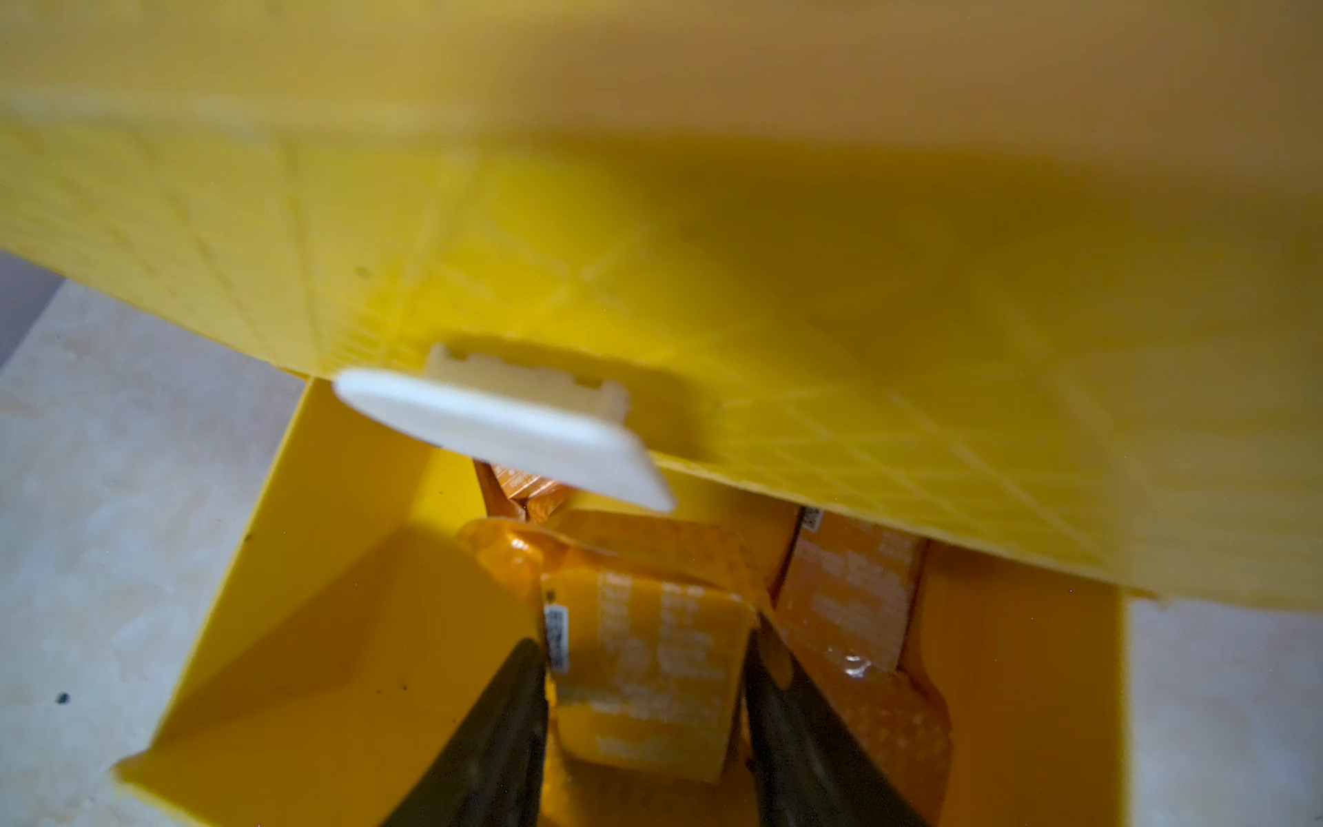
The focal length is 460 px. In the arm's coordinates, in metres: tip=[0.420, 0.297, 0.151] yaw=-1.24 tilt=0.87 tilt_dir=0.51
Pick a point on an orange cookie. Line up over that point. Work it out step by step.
Orange cookie: at (645, 672)
Where the gripper would land: (648, 662)
Offset right in the picture ~ 0.004 m
Offset up in the picture ~ 0.000 m
Picture right, in the arm's axes = (cos(yaw), sin(yaw)) = (cos(-1.24), sin(-1.24)) = (0.325, -0.946)
Picture up, in the arm's axes = (-sin(yaw), cos(yaw)) = (0.946, 0.325)
Move = offset right * picture right + offset up * picture up = 0.004 * (0.325, -0.946) + 0.000 * (0.946, 0.325) = (0.001, -0.004) m
Target = tip + move = (0.420, 0.297) + (0.001, -0.004) = (0.421, 0.293) m
Length of the move = sqrt(0.001**2 + (-0.004)**2) = 0.004 m
Lined up to begin with (within 0.02 m)? 0.004 < 0.02, so yes
